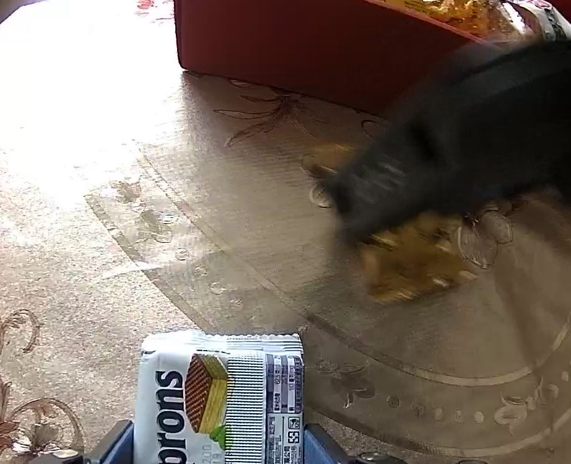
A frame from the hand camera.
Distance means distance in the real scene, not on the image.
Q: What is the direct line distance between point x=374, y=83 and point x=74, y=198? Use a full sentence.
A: In the real scene, point x=374, y=83 and point x=74, y=198 are separated by 15.3 centimetres, point to point.
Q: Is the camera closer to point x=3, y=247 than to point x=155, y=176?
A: Yes.
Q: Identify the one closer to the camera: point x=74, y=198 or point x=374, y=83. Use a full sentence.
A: Between point x=374, y=83 and point x=74, y=198, the nearer to the camera turns out to be point x=74, y=198.
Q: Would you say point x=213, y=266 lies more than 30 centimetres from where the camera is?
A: No.
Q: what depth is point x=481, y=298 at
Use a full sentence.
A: The estimated depth of point x=481, y=298 from the camera is 19.8 centimetres.
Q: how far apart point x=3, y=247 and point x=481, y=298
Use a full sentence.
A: A straight line from point x=3, y=247 to point x=481, y=298 would be 21.3 centimetres long.
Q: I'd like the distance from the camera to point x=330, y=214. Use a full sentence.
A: Looking through the camera, point x=330, y=214 is about 20.4 centimetres away.
